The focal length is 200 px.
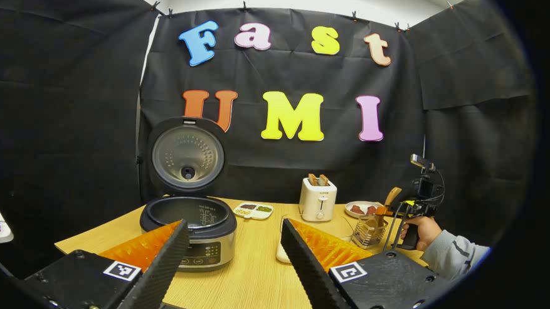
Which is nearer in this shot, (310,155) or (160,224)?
(160,224)

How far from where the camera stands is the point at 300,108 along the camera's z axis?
99.9cm

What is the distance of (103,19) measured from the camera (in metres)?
0.490

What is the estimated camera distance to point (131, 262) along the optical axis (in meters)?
0.069

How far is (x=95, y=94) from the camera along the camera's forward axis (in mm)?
636

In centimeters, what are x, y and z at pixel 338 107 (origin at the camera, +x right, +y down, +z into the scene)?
(34.9, -27.4, 100.6)

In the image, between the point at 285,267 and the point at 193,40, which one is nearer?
the point at 285,267

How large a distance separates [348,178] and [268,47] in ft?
3.054

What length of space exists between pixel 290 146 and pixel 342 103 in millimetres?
382

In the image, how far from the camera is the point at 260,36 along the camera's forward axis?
3.137 feet

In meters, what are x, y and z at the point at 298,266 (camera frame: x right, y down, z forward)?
(0.018, 0.083, 0.111)

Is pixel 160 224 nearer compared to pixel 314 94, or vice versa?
pixel 160 224

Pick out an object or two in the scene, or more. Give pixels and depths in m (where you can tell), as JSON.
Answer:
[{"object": "spoon", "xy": [392, 195]}, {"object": "rice cooker", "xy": [194, 227], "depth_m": 0.356}]

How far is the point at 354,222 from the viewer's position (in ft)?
2.327

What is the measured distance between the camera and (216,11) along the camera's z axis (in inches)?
36.64

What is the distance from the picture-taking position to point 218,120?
98.1 cm

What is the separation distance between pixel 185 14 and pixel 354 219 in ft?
5.366

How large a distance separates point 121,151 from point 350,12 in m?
1.809
